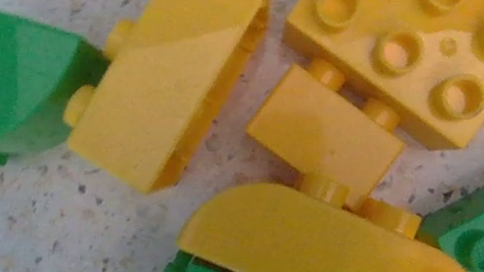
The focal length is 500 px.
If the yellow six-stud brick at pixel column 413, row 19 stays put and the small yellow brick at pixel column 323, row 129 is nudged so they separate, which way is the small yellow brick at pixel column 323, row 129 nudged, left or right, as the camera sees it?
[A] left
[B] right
A

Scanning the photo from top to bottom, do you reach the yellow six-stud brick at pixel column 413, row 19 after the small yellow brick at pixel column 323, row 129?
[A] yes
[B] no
B

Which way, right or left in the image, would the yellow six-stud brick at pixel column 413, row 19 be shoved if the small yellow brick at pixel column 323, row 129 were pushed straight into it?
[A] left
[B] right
B

